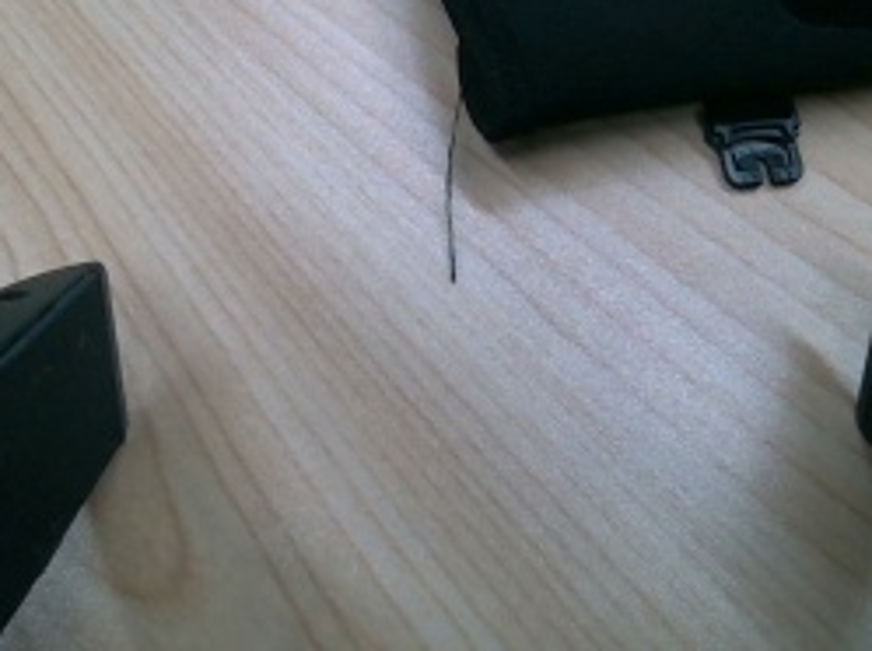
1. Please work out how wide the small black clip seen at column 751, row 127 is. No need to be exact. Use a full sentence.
The width across the small black clip seen at column 751, row 127 works out to 13 mm.
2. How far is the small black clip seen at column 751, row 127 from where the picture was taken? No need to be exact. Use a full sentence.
Along the camera's viewing axis, the small black clip seen at column 751, row 127 is 115 mm out.
